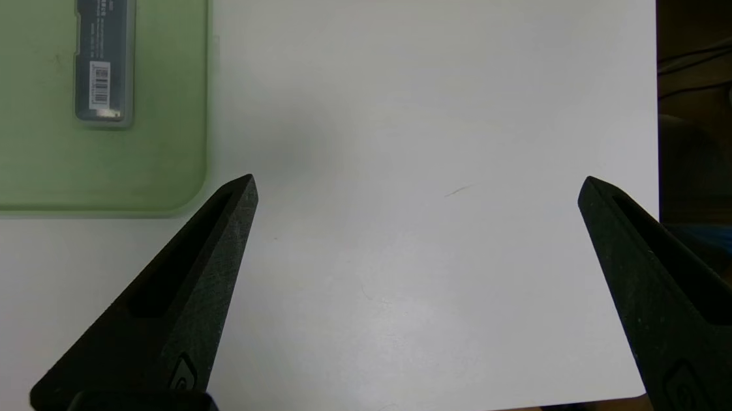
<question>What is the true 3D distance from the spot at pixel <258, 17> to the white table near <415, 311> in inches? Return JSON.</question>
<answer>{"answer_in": 10.6}</answer>
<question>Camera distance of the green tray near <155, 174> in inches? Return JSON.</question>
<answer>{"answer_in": 12.6}</answer>
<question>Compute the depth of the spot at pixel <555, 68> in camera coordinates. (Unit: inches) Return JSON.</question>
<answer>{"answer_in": 14.9}</answer>
